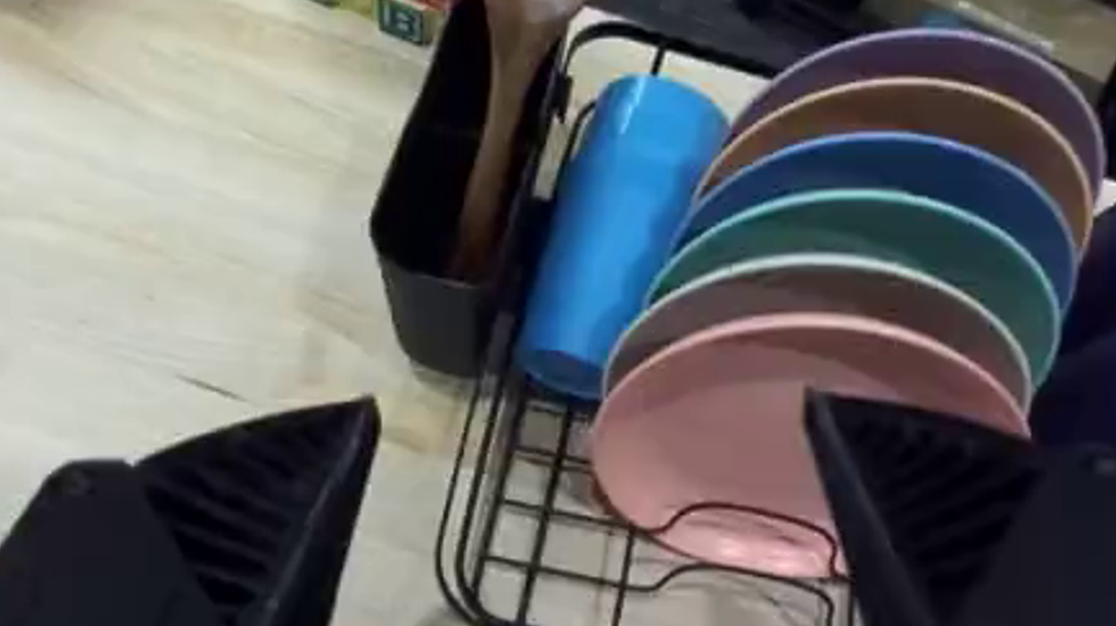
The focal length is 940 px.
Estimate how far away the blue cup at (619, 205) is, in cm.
46.1
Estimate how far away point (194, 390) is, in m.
0.454
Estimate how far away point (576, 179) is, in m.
0.450
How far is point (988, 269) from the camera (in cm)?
36.4
